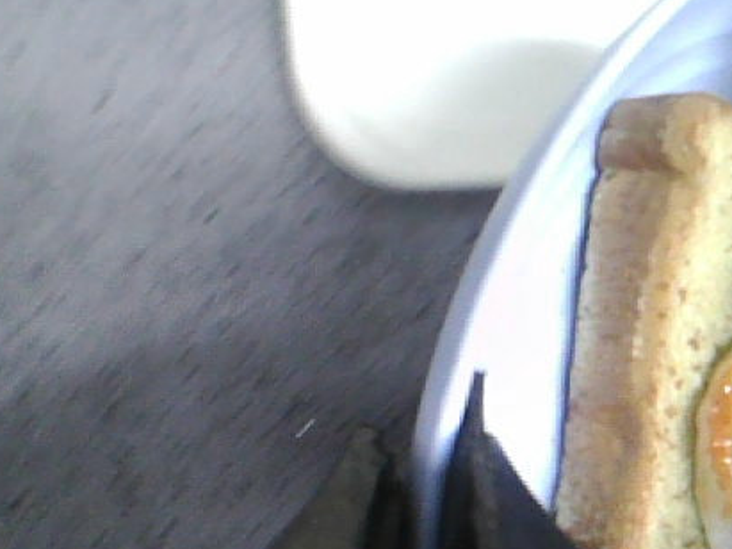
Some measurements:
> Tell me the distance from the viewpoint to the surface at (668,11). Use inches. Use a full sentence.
Looking through the camera, the surface at (668,11) is about 5.3 inches away.
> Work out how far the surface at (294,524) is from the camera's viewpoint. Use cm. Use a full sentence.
In this image, the depth of the surface at (294,524) is roughly 9.3 centimetres.
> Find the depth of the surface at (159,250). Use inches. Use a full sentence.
The range from the camera to the surface at (159,250) is 8.5 inches.
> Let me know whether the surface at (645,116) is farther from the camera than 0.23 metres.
No.
